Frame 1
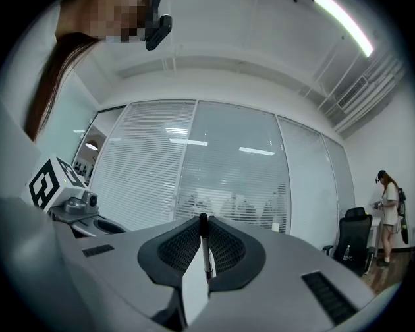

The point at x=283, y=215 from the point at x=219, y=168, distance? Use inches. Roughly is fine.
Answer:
~30 in
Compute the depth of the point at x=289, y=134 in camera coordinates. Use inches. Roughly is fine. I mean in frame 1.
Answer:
~42 in
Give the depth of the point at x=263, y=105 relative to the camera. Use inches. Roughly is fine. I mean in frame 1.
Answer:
~48 in
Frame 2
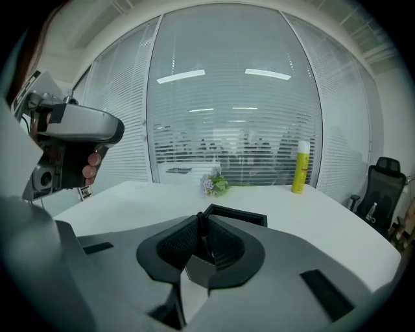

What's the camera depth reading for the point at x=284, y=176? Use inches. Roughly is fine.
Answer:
~18 in
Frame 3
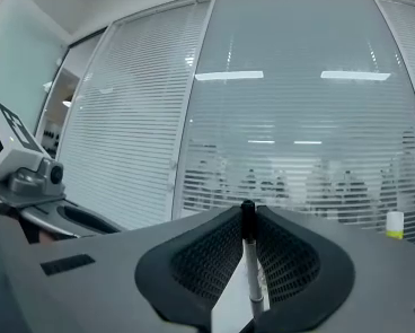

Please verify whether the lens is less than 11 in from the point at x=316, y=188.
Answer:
No
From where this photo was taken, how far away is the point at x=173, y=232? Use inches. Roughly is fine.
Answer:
~3 in
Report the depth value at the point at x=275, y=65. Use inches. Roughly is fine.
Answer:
~25 in
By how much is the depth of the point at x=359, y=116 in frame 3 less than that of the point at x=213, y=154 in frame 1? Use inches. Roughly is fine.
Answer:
18 in
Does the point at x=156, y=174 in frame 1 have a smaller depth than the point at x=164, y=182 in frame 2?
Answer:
No
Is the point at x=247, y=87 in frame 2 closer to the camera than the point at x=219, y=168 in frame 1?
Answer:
Yes
